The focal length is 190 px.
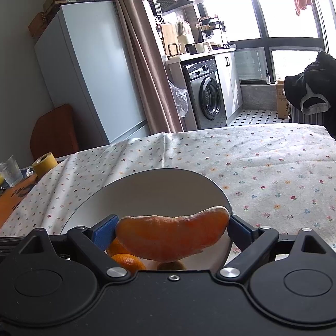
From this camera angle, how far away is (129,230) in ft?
0.377

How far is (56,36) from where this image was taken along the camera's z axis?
73.9 cm

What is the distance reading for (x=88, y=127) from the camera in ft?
3.363

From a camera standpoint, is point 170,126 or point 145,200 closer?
point 145,200

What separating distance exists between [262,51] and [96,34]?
217.7 cm

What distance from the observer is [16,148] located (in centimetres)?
100.6

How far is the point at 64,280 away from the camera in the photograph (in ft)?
0.154

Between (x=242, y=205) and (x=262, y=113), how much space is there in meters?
2.419

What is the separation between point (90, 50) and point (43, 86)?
54.4 centimetres

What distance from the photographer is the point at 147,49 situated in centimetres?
103.6

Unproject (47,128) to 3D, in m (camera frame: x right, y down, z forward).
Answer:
(-0.775, -0.254, 1.042)

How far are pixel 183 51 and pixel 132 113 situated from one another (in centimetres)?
108.5

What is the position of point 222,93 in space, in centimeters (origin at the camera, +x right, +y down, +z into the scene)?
(58.2, -80.6, 192.6)

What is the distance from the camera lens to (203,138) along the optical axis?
0.405m

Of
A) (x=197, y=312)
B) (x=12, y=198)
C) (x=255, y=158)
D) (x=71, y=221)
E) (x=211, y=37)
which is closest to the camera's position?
(x=197, y=312)

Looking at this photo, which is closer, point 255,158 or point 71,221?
point 71,221

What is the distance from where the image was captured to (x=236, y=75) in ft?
7.383

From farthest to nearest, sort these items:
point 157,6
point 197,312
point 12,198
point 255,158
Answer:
point 157,6
point 12,198
point 255,158
point 197,312

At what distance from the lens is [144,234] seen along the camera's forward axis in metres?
0.112

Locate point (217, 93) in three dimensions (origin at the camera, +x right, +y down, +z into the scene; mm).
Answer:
(506, -768, 1840)

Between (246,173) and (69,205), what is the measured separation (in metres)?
0.313

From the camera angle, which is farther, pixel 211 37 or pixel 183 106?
pixel 211 37

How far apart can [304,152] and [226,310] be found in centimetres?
31.4
